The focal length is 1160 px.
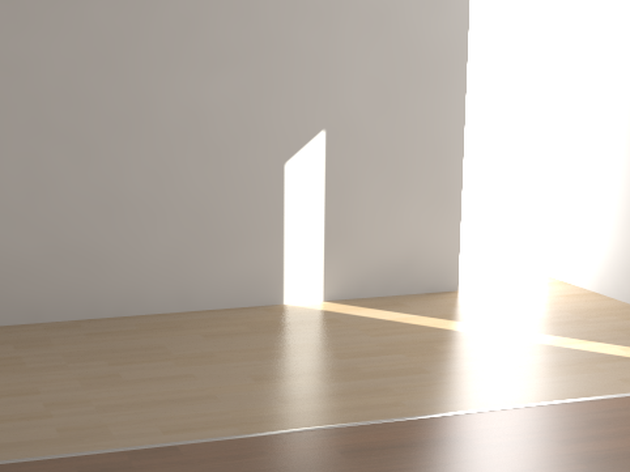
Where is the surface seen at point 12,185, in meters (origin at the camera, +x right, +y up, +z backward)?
(-1.50, 0.26, -5.67)

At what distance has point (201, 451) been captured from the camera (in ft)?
13.2

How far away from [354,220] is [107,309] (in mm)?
1440

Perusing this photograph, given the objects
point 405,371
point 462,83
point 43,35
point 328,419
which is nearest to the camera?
point 328,419

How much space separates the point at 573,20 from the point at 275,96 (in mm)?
1851

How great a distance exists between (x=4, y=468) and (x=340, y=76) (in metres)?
3.15

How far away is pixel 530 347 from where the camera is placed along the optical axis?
5.50 meters

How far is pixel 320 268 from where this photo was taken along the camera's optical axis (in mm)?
6368

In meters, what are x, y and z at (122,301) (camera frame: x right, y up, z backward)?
(-1.00, -0.34, -5.98)

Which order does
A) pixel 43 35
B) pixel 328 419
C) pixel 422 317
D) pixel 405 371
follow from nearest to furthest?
pixel 328 419, pixel 405 371, pixel 43 35, pixel 422 317

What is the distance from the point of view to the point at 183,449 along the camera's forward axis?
4045 millimetres

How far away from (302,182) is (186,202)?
25.6 inches

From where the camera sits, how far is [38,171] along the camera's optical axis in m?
5.71

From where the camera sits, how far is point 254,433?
423 centimetres

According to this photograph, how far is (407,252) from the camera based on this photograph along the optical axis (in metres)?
6.55

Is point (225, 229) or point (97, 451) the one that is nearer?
point (97, 451)

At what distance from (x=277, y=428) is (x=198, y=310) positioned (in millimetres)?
1942

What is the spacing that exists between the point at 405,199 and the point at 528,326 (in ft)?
3.43

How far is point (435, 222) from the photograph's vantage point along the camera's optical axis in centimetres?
658

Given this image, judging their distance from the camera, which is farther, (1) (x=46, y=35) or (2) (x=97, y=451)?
(1) (x=46, y=35)

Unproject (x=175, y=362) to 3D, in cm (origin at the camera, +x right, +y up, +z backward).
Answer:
(-62, -57, -514)

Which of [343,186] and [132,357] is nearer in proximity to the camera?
[132,357]

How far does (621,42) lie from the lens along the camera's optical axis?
6.41m
